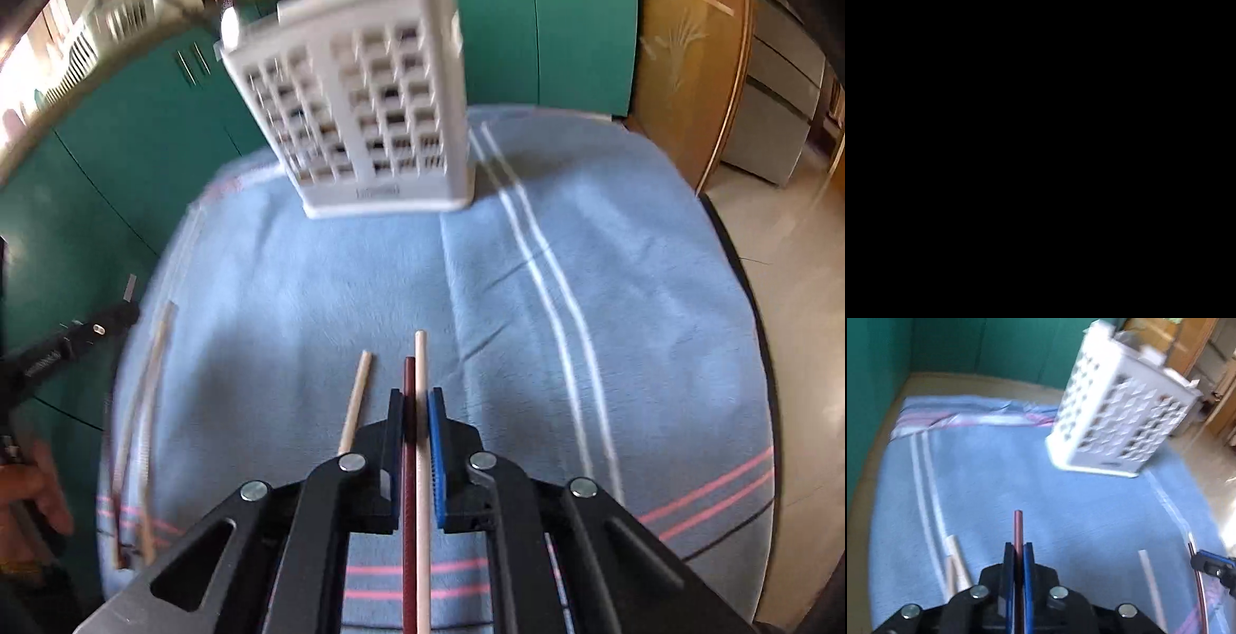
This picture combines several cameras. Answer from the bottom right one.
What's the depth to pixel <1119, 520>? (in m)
About 0.249 m
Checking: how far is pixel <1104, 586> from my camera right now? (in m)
About 0.189 m
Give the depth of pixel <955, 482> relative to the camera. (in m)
About 0.207 m
